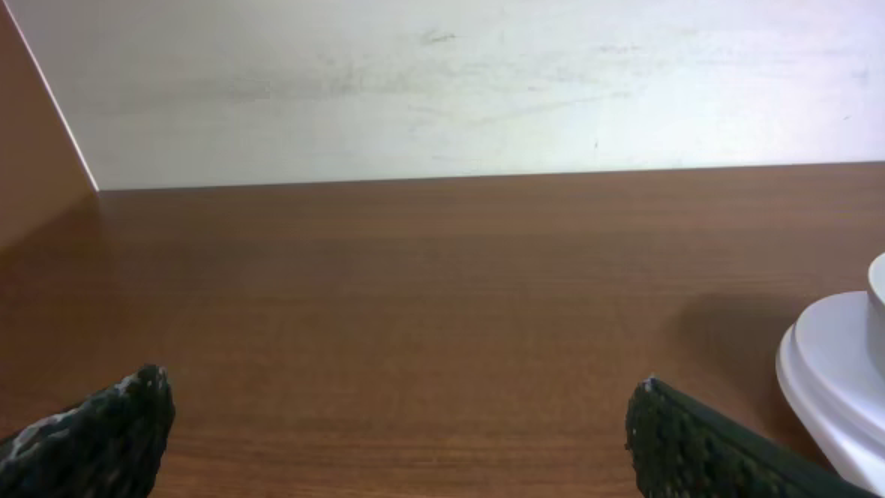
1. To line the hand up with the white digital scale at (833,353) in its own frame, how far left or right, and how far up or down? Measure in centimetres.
The gripper should go 23 cm to the right and 11 cm down.
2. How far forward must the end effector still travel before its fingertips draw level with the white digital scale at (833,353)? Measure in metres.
0.14 m more.
